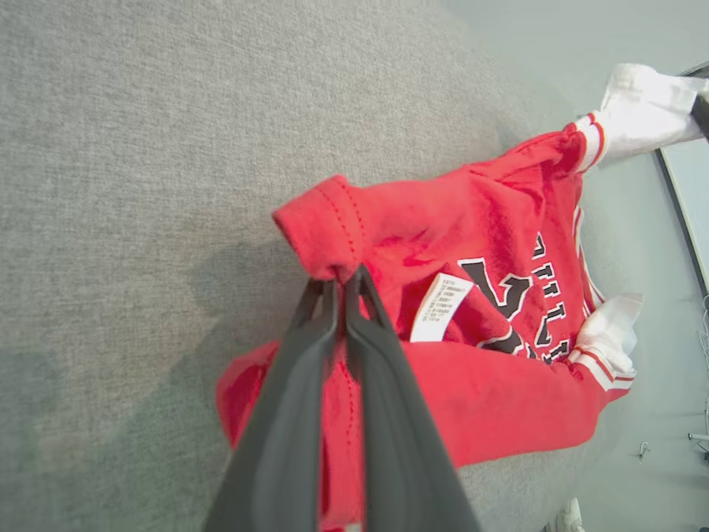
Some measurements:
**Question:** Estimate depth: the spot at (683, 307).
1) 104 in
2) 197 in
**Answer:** 1)

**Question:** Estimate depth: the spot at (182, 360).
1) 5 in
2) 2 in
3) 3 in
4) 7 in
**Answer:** 1)

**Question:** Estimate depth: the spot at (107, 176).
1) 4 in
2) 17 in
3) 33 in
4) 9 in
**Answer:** 1)

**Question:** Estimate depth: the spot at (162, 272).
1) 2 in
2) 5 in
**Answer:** 2)

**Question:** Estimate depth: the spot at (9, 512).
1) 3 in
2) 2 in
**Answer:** 1)

